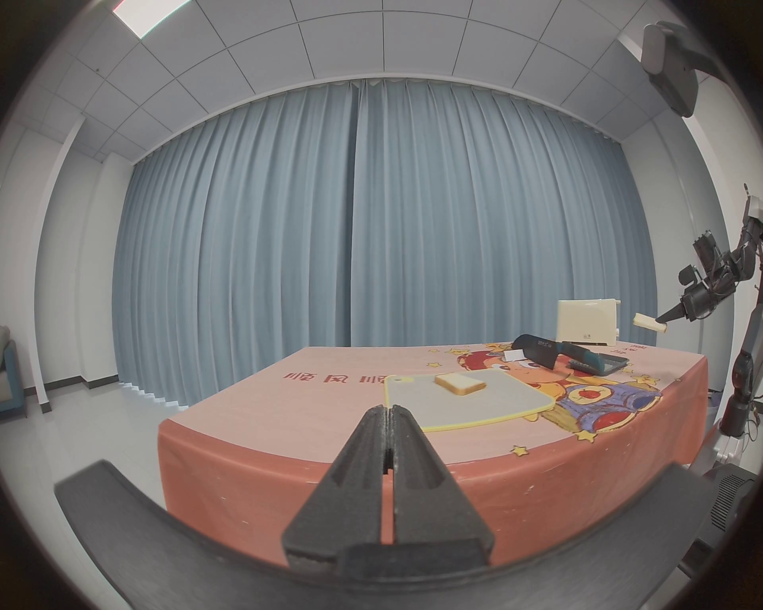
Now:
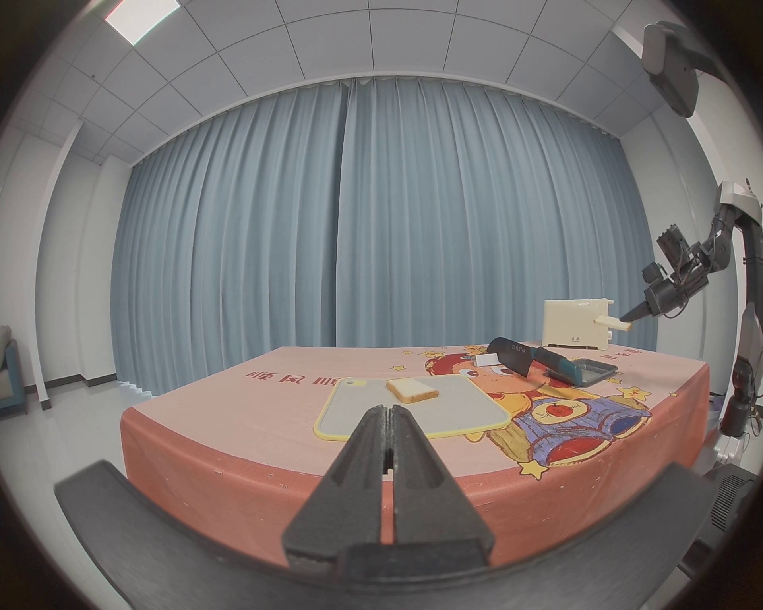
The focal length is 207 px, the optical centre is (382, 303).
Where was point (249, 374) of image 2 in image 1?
[288, 375]
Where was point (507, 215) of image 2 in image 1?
[515, 217]
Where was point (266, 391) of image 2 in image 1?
[316, 392]
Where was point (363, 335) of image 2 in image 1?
[377, 335]
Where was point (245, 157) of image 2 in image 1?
[254, 156]
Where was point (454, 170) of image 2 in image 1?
[465, 173]
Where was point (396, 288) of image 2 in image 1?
[410, 288]
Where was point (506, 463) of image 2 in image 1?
[564, 434]
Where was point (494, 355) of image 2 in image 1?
[520, 351]
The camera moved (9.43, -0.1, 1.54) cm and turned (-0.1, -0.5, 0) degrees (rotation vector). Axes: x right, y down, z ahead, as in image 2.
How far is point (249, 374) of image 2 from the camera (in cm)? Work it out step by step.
Same point in image 1: (288, 375)
Lens distortion: too large to triangulate
Depth by eye ≈ 40.4 cm
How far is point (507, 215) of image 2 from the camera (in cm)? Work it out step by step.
Same point in image 1: (515, 217)
Lens distortion: too large to triangulate
Depth by eye ≈ 117.2 cm
